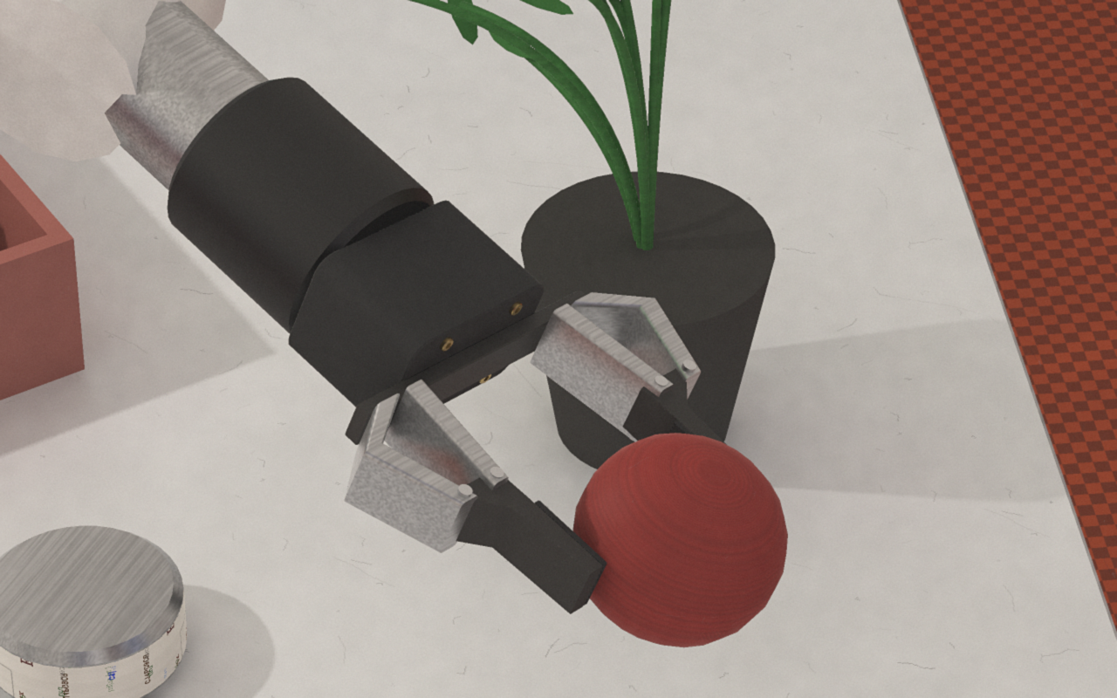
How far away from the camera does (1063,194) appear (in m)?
3.030

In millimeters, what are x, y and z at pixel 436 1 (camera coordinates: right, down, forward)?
(-51, -145, 1622)

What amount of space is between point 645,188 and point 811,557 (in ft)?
0.575

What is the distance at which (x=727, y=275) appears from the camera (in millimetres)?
1664

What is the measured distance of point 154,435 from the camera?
173.1cm

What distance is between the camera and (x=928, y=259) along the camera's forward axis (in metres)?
1.837

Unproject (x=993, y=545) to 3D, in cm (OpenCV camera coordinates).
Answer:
(18.8, 8.5, 168.0)

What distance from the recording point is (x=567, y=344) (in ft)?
4.158

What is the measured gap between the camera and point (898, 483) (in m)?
1.711

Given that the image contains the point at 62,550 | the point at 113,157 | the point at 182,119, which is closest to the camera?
the point at 182,119

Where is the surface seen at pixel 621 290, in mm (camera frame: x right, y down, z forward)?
(27, -25, 1655)

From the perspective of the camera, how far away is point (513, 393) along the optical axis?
175.6 centimetres

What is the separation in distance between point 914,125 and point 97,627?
1.791 feet

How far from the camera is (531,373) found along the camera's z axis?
176.8 centimetres

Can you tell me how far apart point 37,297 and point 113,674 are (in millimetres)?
221

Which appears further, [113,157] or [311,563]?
[113,157]

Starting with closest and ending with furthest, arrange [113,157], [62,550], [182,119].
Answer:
[182,119], [62,550], [113,157]

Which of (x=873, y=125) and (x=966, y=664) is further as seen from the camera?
(x=873, y=125)

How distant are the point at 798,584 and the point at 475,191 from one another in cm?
31.2

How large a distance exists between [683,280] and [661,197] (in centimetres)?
6.0

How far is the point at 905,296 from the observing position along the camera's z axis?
181.5 cm

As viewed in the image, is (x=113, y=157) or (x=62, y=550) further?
(x=113, y=157)

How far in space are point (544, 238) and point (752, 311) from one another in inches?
3.80
